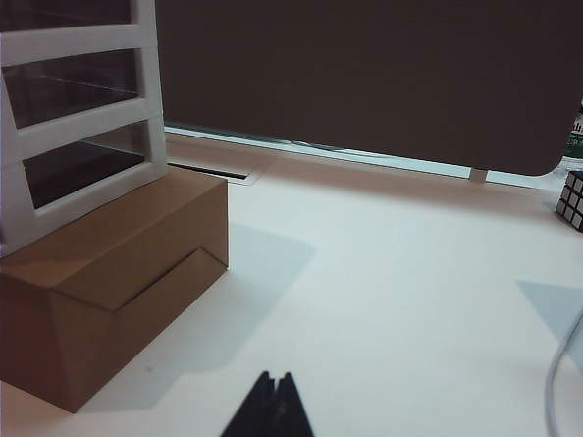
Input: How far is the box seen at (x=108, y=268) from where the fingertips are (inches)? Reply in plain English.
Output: The distance separating the box seen at (x=108, y=268) from the fingertips is 8.2in.
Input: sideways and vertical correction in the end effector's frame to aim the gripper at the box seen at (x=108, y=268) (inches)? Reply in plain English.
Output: Aligning the claw with the box seen at (x=108, y=268) in the gripper's frame takes 4.8in to the left and 3.3in down.
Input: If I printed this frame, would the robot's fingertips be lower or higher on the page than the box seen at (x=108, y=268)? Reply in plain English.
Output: The robot's fingertips are lower in the frame.
